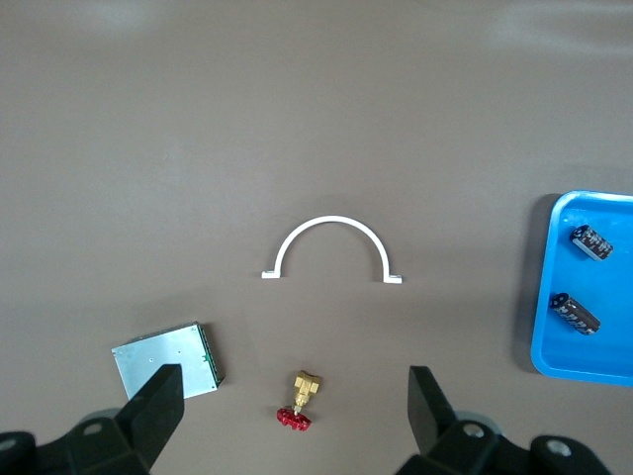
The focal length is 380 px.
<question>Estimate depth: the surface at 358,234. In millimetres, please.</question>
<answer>It's roughly 561 mm from the lens.</answer>
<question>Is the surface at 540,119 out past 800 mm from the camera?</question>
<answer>No.</answer>
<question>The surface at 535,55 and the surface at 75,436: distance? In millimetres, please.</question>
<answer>I'd say 655 mm.</answer>
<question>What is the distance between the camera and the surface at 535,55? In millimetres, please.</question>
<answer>Roughly 539 mm from the viewpoint.</answer>
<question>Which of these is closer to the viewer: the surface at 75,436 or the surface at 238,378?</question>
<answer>The surface at 75,436 sits closer.</answer>
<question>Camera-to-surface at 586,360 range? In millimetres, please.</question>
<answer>It's about 562 mm away.</answer>
